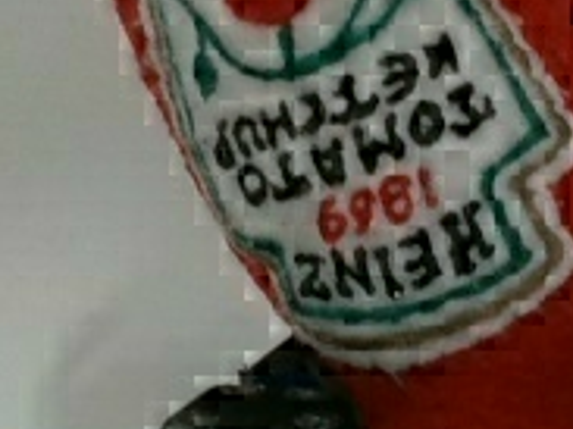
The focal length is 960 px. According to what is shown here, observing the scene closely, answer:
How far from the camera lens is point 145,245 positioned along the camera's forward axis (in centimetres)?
29.4

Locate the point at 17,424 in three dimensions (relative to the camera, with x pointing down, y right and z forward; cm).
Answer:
(6.1, -7.8, 28.4)

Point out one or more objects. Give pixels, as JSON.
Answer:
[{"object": "ketchup", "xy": [371, 120]}]

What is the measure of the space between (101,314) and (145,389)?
2.6 cm

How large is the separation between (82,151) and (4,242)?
3.6 cm

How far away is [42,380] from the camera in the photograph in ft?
0.942

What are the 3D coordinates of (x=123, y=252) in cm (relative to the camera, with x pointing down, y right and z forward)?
(1.1, -4.9, 29.3)

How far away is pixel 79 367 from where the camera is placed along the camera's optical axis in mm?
288

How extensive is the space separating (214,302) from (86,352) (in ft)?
0.133

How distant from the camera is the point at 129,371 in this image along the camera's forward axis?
28.7cm

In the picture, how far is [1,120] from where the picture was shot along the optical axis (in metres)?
0.296

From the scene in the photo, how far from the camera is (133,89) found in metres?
0.298

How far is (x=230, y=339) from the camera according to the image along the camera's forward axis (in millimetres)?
286

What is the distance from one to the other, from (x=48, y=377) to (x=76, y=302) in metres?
0.023

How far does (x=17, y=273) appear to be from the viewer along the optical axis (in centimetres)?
29.2
